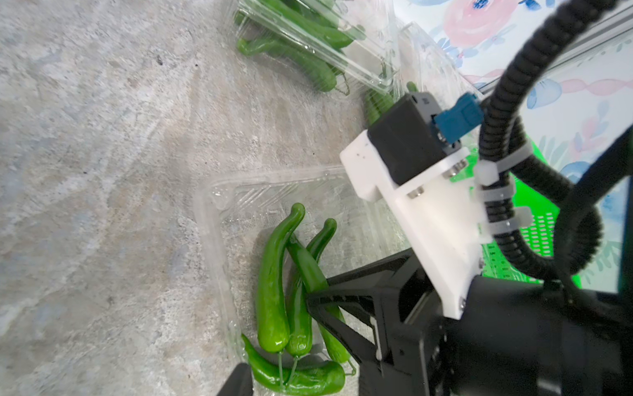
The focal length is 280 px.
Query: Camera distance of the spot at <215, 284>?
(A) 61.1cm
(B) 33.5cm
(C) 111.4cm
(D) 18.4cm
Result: D
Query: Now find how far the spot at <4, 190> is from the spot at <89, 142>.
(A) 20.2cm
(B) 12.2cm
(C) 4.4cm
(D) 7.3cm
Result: C
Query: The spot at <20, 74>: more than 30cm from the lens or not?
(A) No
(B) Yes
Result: A
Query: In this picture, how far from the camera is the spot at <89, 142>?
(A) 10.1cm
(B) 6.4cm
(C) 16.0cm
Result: C
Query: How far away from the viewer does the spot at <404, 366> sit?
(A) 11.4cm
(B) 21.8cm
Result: A
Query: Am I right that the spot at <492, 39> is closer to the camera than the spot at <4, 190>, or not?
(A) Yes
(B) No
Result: B
